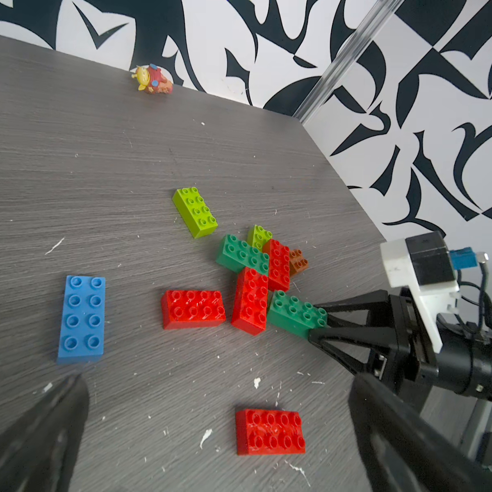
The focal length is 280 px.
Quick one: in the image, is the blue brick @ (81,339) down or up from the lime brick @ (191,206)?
down

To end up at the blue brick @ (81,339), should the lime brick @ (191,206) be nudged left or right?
left

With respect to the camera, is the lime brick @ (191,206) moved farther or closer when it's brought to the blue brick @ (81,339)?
closer

